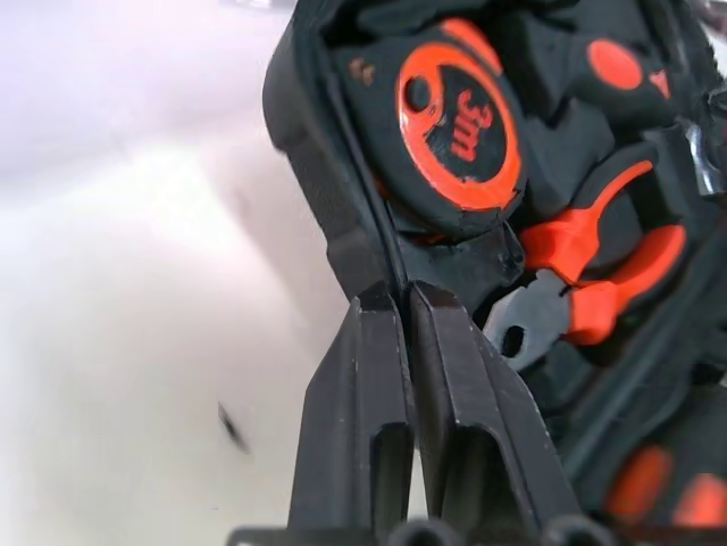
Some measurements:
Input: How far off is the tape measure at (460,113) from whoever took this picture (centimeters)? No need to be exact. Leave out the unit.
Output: 10
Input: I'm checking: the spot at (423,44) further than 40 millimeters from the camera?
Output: yes
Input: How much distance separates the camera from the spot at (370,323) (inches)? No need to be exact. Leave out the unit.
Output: 3
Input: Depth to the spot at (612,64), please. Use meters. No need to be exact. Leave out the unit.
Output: 0.13
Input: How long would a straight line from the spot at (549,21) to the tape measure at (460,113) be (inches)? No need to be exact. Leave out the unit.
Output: 2
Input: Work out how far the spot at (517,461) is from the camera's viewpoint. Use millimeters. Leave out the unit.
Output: 52
